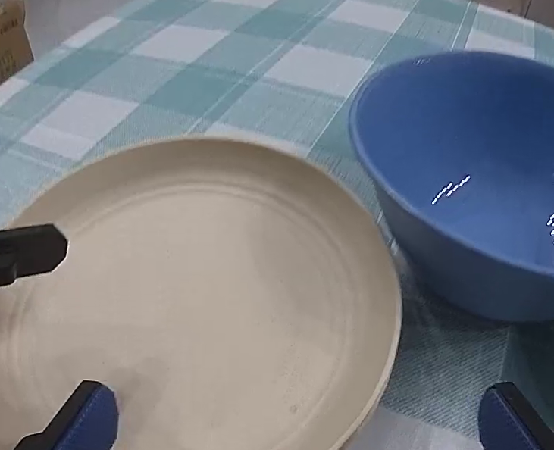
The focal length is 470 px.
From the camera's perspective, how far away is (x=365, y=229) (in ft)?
0.684

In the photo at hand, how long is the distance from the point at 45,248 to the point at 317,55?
0.325 m

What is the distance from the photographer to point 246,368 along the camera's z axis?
193 millimetres

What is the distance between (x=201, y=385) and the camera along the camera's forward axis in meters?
0.189

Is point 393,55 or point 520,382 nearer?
point 520,382

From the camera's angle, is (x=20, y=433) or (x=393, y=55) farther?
(x=393, y=55)

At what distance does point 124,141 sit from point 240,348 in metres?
0.195

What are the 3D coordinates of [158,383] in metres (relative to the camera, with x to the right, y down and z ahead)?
(-0.052, 0.068, 0.190)

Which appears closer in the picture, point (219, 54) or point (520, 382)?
point (520, 382)

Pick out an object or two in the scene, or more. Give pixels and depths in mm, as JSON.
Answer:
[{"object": "big blue bowl", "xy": [520, 198], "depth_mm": 246}]

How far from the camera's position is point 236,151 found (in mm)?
253

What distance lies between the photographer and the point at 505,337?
21.0 cm

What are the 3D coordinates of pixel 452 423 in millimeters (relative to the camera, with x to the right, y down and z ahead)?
(78, 88, 183)

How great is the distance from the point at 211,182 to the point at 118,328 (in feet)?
0.316

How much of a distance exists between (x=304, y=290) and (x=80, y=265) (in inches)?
4.67

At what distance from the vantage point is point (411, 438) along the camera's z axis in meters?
0.180

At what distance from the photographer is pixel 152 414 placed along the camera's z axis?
17.9 centimetres

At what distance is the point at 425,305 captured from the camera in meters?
0.225
